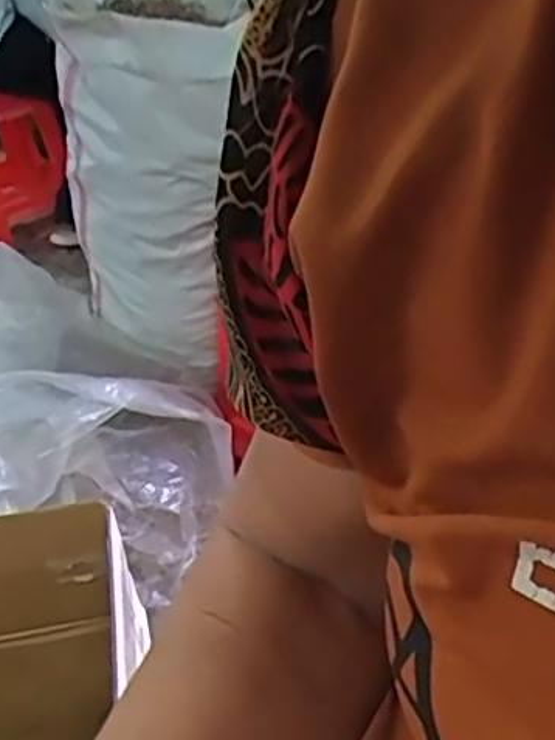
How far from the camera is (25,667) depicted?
80.5cm

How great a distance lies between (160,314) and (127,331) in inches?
2.34

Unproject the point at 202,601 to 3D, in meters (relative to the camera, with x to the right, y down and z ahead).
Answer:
(-0.026, 0.081, 0.306)

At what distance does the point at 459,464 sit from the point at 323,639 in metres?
0.14

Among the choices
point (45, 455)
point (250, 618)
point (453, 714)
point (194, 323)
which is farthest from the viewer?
point (194, 323)

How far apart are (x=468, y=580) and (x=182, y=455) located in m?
1.08

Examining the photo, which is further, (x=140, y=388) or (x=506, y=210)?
(x=140, y=388)

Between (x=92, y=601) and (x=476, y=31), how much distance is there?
0.69 m

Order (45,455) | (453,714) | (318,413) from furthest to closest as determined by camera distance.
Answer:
(45,455) → (318,413) → (453,714)

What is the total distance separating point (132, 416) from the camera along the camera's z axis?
4.053 ft

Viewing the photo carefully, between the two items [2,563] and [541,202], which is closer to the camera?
[541,202]

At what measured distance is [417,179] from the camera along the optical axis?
182 mm

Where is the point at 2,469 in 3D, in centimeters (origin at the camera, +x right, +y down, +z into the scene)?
(-35.3, 12.8, 112.6)

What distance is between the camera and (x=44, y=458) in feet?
3.77

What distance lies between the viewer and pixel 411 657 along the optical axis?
0.21 meters

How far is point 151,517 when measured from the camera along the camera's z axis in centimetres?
120.0

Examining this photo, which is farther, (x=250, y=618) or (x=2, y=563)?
(x=2, y=563)

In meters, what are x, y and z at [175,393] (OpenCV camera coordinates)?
(-0.144, 0.033, 1.247)

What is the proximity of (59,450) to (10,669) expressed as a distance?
1.210ft

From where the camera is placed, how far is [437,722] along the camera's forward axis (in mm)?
199

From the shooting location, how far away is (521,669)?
17.7 centimetres

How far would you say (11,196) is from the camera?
275.9 cm

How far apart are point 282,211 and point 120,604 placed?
535 millimetres
